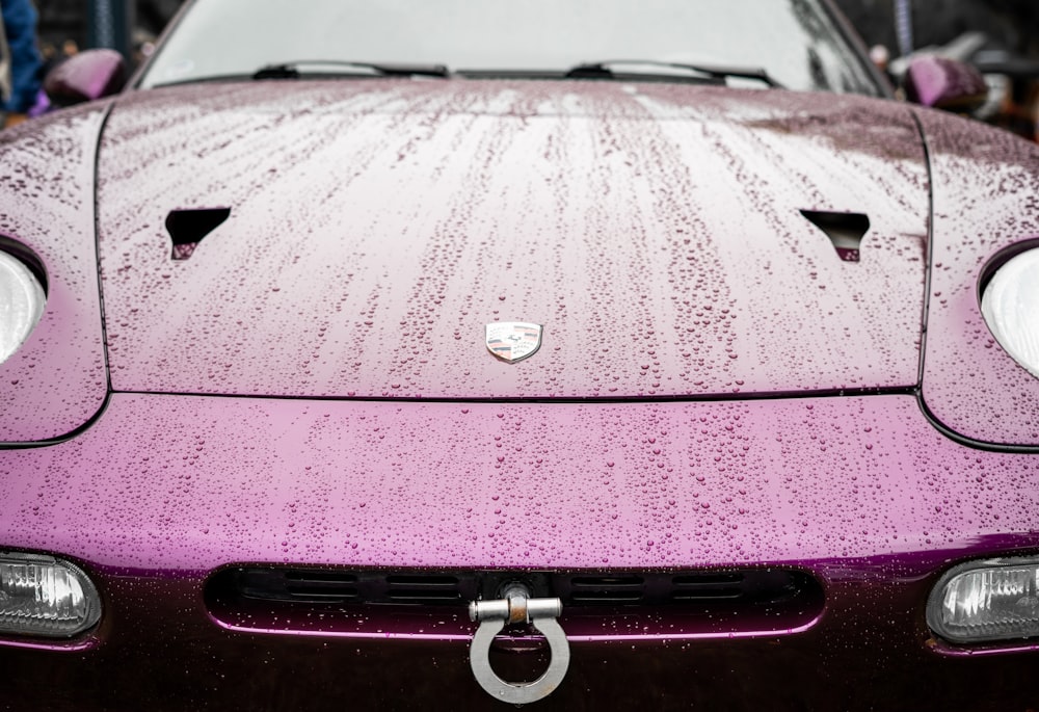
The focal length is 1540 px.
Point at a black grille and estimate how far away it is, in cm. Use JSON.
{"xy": [495, 583], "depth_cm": 147.2}
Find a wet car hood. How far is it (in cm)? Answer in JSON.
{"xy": [509, 236], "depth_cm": 175.1}
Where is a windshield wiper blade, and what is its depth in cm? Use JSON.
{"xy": [704, 70], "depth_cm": 241.9}
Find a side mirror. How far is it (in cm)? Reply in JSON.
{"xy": [86, 77], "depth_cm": 269.5}
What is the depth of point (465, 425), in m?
1.537
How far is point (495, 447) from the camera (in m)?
1.516
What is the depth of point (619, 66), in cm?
243.7
